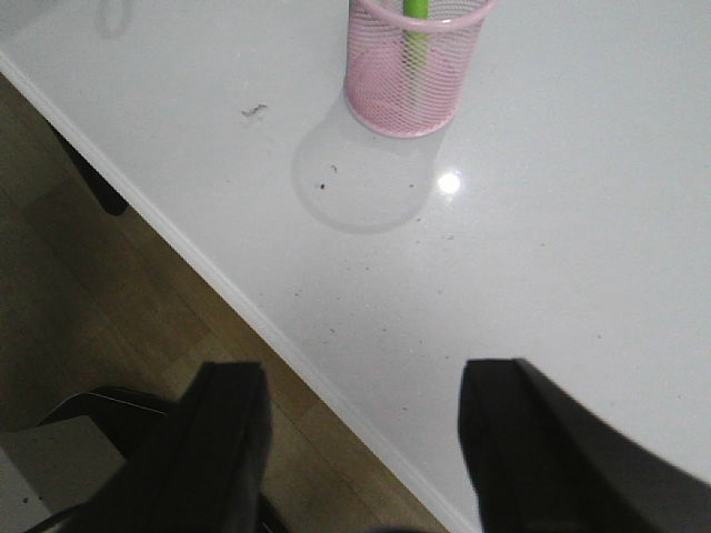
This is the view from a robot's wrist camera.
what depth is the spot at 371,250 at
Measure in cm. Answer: About 33.8 centimetres.
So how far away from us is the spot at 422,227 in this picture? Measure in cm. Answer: It's about 34.6 centimetres away.
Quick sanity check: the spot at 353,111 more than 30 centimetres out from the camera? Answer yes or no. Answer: yes
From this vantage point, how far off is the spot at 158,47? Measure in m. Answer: Roughly 0.395 metres.
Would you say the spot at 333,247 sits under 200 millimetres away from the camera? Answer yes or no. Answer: no
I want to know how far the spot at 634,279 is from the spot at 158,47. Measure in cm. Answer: I'd say 35.7 centimetres.
